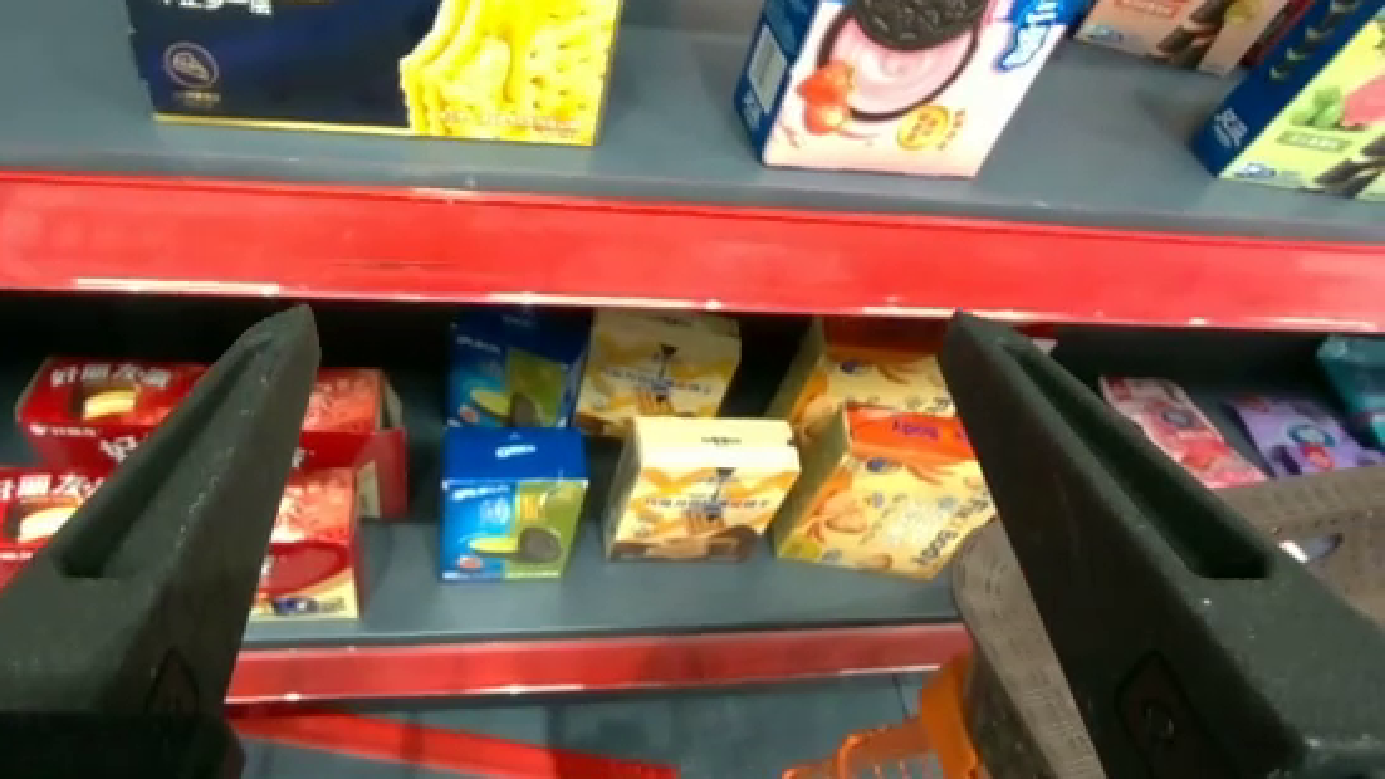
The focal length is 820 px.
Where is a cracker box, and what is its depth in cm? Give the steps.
Location: (365, 18)
Edges: (131, 25), (617, 25)
Span in the image = 617 - 131 = 486 px
Actual span ≈ 14.6 cm
Depth = focal length · actual span / span in the image = 820 · 14.6 / 486 = 24.6 cm
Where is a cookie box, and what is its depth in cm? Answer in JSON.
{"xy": [918, 28], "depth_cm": 26.8}
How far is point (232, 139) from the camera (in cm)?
26.3
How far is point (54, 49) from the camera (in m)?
0.28
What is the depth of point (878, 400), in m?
0.60
